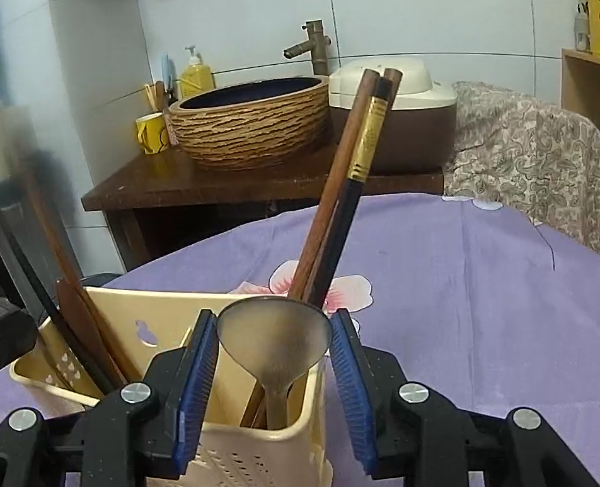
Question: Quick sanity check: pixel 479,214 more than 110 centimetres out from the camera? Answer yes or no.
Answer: No.

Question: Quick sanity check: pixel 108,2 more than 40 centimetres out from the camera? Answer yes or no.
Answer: Yes.

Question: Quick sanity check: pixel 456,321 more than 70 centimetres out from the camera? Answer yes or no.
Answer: No.

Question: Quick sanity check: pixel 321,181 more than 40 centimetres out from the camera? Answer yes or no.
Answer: Yes.

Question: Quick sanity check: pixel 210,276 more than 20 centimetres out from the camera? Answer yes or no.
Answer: Yes.

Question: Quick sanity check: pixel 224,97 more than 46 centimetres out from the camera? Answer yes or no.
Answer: Yes.

